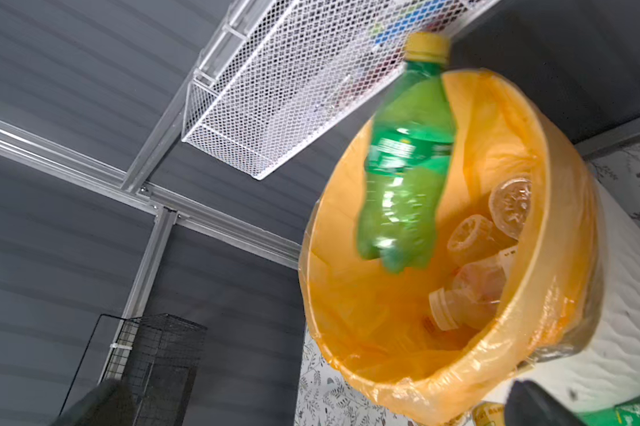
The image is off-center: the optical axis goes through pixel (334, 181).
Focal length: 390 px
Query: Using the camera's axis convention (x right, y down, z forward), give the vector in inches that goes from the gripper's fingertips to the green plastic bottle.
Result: (2.9, -2.4, 9.2)
